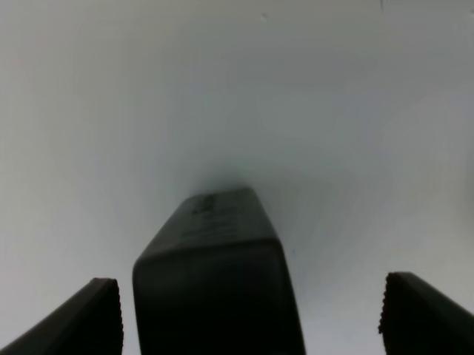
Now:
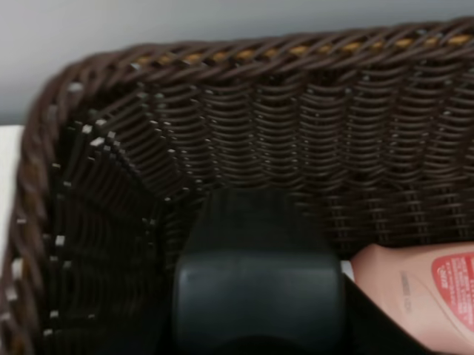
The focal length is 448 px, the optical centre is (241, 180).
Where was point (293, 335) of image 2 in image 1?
moved
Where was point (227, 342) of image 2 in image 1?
moved
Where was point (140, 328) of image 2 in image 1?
on the gripper
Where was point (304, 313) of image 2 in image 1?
moved
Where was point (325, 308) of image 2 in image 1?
on the gripper
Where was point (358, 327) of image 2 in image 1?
on the gripper
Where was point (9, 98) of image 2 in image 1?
out of view
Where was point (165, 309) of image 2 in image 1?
on the gripper
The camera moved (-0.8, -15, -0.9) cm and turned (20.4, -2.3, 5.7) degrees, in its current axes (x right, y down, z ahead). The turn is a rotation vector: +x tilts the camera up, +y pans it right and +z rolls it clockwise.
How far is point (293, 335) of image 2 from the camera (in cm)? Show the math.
In image 1: it moved, so can't triangulate
Estimated depth ≈ 8.8 cm
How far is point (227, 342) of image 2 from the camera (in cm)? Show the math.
In image 1: it moved, so can't triangulate
Estimated depth ≈ 8.8 cm
